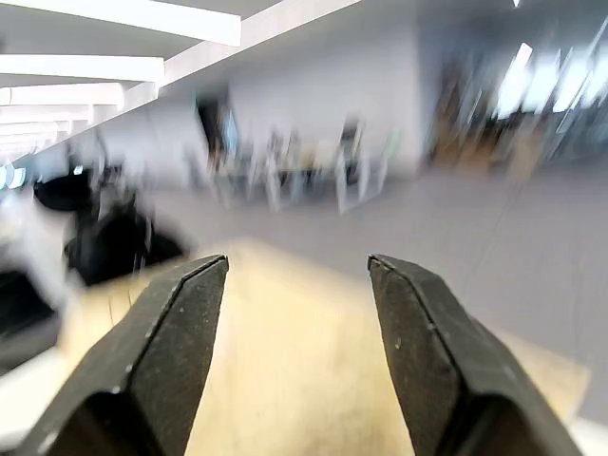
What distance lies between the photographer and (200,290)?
7.9cm

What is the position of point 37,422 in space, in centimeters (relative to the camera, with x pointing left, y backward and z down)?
(4.3, -4.6, 2.9)

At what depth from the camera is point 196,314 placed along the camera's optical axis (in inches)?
2.96

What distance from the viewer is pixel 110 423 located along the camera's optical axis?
0.171ft

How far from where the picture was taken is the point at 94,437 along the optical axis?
0.050 metres

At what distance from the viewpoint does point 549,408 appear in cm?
4.6

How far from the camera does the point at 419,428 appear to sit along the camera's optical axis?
0.212 ft

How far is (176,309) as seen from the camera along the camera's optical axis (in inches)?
2.54

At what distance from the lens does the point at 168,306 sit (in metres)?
0.063

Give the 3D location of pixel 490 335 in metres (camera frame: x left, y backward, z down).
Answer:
(-0.037, -0.057, 0.018)

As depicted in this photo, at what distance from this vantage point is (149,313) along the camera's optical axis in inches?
2.41

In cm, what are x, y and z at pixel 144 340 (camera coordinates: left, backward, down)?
(3.0, -5.6, 1.8)
